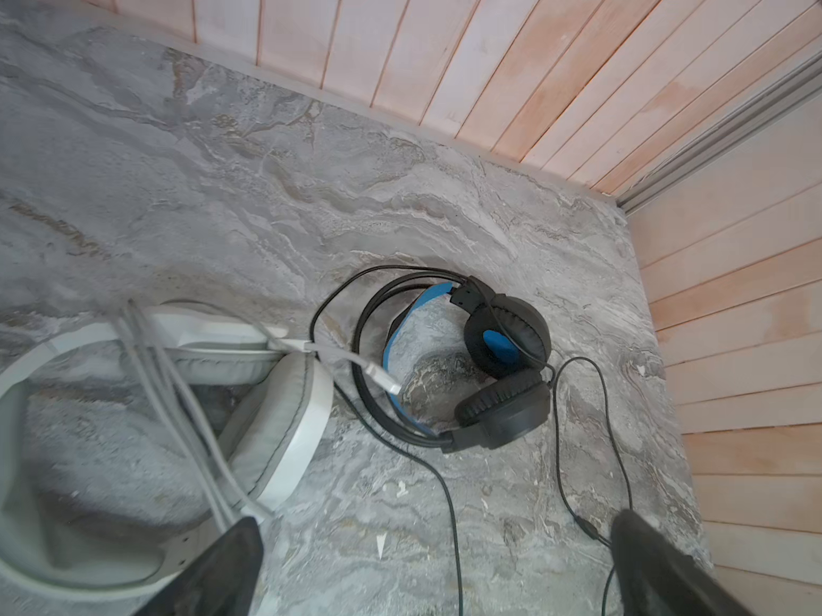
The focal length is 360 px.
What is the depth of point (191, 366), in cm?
23.9
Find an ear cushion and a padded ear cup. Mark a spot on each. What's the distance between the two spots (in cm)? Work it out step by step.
Ear cushion: at (526, 384), depth: about 36.0 cm
Padded ear cup: at (522, 320), depth: about 37.7 cm
Difference in the image plane: about 6.0 cm
Depth difference = 37.7 - 36.0 = 1.7 cm
Straight-line distance = sqrt(difference in the image plane^2 + depth difference^2) = sqrt(6.0^2 + 1.7^2) = 6.2 cm
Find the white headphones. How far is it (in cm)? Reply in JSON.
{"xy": [72, 565], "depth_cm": 22.1}
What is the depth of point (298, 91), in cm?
44.2
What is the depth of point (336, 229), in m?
0.412
